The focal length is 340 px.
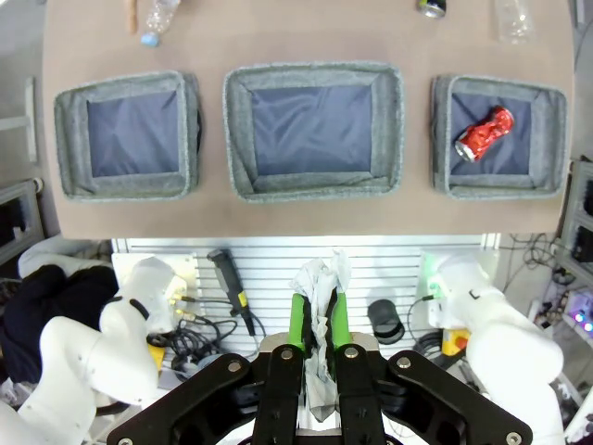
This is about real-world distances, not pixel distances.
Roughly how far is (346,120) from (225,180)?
0.819 feet

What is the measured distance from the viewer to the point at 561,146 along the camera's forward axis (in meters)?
0.517

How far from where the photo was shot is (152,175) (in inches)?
24.09

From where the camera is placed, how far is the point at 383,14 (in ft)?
1.681

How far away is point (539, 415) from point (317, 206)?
1.885 ft

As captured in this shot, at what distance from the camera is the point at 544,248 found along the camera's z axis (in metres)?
1.659

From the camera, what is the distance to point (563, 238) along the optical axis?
151.7cm

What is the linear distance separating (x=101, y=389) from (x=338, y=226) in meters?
0.558

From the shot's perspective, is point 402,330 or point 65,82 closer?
point 65,82

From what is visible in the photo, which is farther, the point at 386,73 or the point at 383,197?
the point at 383,197

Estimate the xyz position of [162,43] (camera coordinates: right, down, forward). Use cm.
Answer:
(-25.7, -34.9, 53.0)

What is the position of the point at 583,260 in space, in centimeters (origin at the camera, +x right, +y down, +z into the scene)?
(165.1, 18.7, 144.2)

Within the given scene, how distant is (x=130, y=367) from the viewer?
1.692ft

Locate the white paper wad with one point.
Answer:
(324,277)

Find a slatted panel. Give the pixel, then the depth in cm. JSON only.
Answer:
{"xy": [277, 270], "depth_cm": 85.0}

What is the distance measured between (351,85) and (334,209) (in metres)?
0.235

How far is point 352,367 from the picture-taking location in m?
0.102

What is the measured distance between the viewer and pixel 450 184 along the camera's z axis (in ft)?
1.987

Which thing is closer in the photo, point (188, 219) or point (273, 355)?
point (273, 355)
